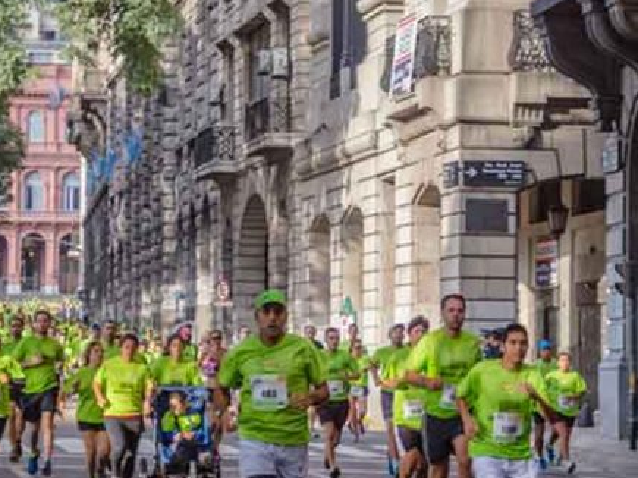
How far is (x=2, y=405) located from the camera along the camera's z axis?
88.3ft

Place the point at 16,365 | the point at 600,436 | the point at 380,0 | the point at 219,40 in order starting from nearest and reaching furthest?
the point at 16,365 → the point at 600,436 → the point at 380,0 → the point at 219,40

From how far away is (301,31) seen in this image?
57825 mm

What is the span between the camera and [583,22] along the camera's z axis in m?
37.7

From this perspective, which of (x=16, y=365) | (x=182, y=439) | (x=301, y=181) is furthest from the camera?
(x=301, y=181)

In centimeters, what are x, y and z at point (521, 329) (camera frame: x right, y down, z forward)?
(137, 61, 1751)

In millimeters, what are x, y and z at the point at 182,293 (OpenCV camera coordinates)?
(-3998, 1612, 76151)

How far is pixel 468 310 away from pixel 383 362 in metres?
15.1

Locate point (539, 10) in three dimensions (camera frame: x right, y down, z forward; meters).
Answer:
(3.18, -3.30, 37.60)

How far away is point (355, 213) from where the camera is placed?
5314cm

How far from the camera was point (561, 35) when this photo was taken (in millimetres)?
38031

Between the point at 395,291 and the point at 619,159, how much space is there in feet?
39.7

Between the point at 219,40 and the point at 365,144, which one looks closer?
the point at 365,144

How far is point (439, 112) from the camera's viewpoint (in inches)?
1747

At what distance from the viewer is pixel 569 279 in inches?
1788

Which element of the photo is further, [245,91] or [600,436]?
[245,91]

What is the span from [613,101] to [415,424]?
51.8 feet

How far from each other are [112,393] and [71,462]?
26.5ft

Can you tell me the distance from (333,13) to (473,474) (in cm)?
3546

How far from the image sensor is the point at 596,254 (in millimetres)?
43709

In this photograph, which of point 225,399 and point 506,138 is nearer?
point 225,399

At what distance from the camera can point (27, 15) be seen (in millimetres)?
46012

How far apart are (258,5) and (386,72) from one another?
14621 millimetres
